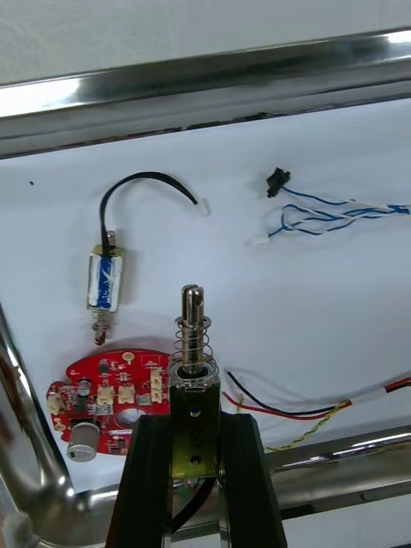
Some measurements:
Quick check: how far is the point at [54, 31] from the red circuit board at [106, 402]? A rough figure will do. 18 centimeters
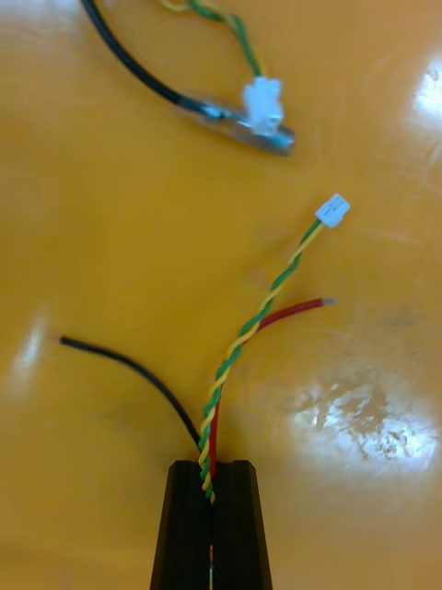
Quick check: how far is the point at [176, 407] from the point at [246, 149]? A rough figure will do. 7 centimeters
